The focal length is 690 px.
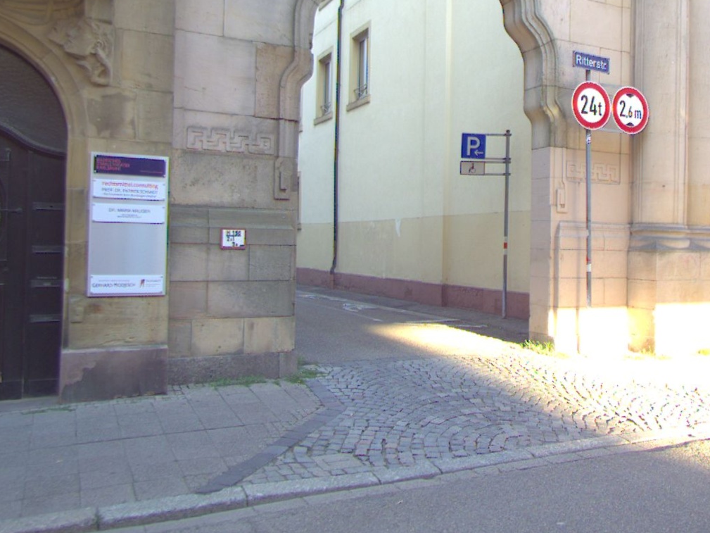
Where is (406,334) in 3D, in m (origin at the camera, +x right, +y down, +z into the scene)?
(0.71, 0.88, 9.46)

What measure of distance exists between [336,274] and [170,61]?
12.2 m

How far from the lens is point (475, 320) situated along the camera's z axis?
10.9 m

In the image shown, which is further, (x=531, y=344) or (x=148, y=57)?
(x=531, y=344)

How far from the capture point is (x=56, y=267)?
630cm

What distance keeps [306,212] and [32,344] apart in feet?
49.6

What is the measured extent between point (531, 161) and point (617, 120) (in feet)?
3.93

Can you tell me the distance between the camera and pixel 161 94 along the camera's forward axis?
6351 mm

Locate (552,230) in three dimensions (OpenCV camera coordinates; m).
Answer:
(2.51, -0.44, 8.59)

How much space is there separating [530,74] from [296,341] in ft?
14.3

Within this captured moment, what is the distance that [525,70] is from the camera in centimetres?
870

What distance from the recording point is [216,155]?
6.96 meters

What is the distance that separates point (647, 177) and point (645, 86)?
115 cm

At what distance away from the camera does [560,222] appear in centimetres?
863

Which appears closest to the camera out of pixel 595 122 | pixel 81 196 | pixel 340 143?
pixel 81 196

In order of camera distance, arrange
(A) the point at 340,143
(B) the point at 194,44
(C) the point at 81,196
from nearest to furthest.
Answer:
(C) the point at 81,196
(B) the point at 194,44
(A) the point at 340,143

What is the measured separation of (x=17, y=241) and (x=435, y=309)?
7.60 m

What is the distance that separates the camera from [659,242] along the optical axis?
8581 millimetres

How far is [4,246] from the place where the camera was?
628 centimetres

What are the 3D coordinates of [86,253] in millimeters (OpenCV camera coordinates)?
(-2272, -114, 6167)

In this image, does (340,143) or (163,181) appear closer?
(163,181)

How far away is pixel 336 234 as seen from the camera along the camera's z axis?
61.8 feet

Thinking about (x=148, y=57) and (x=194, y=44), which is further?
(x=194, y=44)
